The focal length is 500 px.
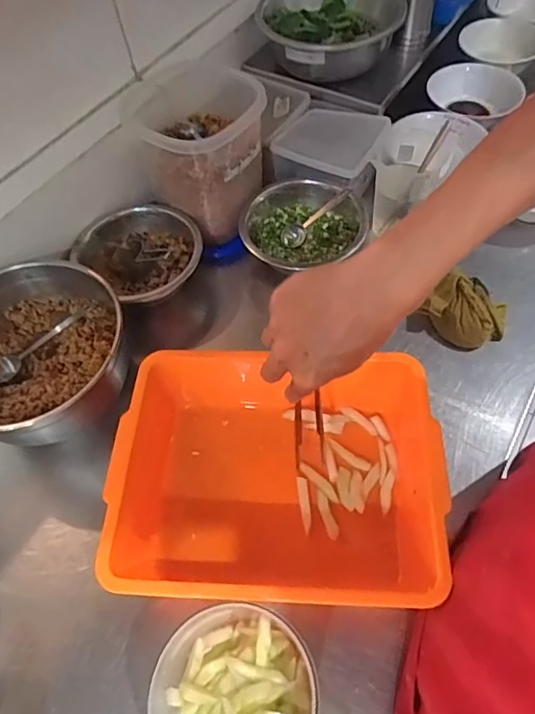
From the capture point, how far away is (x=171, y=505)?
54.3cm

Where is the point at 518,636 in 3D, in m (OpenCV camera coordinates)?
(0.141, 0.157, 0.283)

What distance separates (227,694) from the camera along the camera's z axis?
1.341ft

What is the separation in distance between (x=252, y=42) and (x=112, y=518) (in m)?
0.72

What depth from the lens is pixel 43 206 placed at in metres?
0.64

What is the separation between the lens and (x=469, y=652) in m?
0.33

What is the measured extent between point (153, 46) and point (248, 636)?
0.81 metres

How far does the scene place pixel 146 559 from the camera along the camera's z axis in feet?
1.65

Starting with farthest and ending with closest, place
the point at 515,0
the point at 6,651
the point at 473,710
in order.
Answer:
1. the point at 515,0
2. the point at 6,651
3. the point at 473,710

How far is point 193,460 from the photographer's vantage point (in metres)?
0.57

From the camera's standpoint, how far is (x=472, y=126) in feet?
2.51

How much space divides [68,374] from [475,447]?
0.46 m

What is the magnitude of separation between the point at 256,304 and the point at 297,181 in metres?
0.18

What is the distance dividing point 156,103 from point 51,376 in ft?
1.35

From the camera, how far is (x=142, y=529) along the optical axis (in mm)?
527

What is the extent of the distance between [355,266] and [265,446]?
30.2 centimetres

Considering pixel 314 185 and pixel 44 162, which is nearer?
pixel 44 162

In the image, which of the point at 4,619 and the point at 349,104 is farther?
the point at 349,104

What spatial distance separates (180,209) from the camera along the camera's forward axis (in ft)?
2.26

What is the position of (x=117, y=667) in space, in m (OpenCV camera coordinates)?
(-0.141, 0.293, 0.478)

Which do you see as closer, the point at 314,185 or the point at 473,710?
the point at 473,710

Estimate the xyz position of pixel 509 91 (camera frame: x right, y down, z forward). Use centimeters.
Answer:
(40.8, -44.7, 83.7)

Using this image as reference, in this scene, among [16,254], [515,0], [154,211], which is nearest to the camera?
[16,254]
